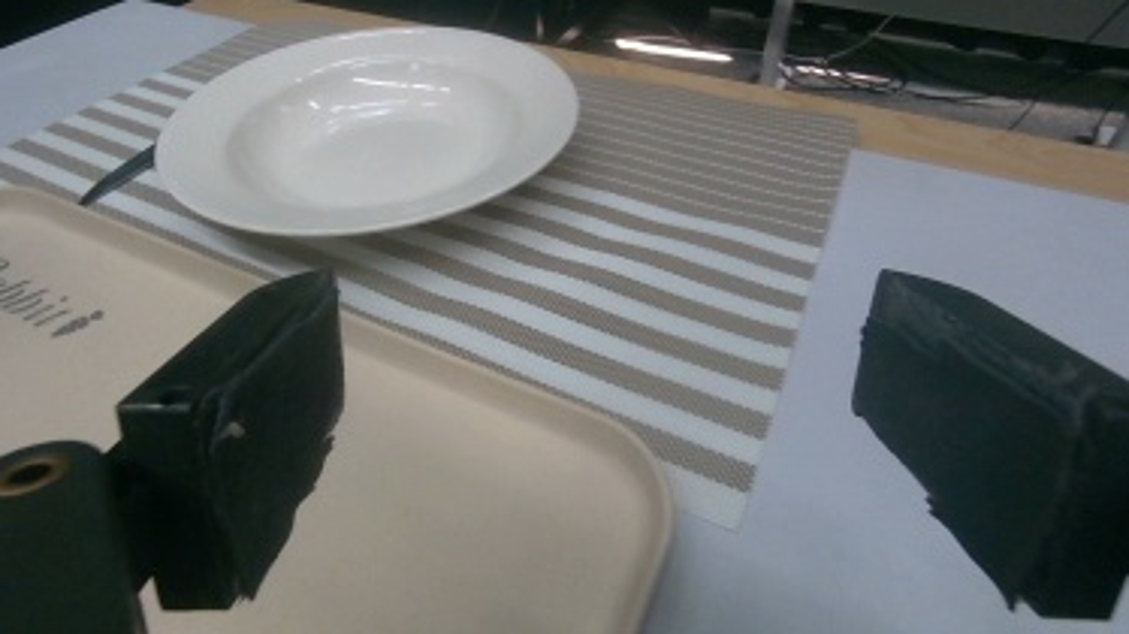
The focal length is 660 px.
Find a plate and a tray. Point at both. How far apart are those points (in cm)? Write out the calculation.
Plate: at (363, 122), depth ≈ 38.8 cm
Tray: at (469, 511), depth ≈ 20.9 cm
Gap in the image plane ≈ 18.3 cm
Depth gap = 38.8 − 20.9 = 17.9 cm
Total distance = √(gap in the image plane² + depth gap²) = √(18.3² + 17.9²) = 25.6 cm
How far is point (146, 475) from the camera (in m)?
0.062
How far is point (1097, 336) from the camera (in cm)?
25.8
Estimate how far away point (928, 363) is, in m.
0.078
